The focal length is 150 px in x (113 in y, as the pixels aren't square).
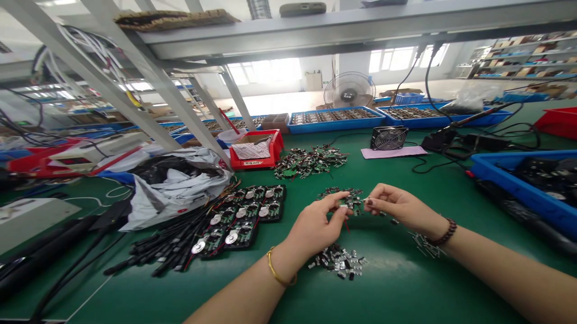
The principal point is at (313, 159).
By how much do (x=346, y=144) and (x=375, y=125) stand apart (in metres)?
0.305

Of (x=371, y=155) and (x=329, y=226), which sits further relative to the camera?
(x=371, y=155)

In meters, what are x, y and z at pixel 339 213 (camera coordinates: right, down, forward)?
(0.044, 0.122, 0.248)

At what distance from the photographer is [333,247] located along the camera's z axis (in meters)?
0.283

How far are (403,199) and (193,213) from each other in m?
0.500

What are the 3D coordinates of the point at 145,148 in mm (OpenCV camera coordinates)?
(-714, -64, 613)

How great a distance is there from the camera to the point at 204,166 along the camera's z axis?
0.407 metres

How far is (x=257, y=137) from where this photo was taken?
0.617 meters

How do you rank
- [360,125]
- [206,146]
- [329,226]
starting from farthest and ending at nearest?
[360,125]
[206,146]
[329,226]

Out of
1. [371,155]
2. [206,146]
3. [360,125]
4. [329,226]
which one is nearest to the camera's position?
[329,226]

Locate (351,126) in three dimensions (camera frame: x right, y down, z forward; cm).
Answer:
(21.5, -25.2, 83.3)

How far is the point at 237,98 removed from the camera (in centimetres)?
62.7

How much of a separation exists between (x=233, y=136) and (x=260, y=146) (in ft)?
0.929

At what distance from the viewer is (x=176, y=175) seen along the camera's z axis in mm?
410

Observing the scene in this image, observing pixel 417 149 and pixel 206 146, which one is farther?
pixel 417 149

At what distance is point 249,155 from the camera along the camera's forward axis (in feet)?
1.728

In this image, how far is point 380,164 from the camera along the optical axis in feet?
1.676

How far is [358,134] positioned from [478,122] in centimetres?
44.6

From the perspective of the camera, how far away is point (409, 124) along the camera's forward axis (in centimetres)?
77.3

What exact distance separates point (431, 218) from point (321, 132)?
74.3cm

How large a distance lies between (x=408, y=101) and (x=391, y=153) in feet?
11.430

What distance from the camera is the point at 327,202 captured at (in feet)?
0.814
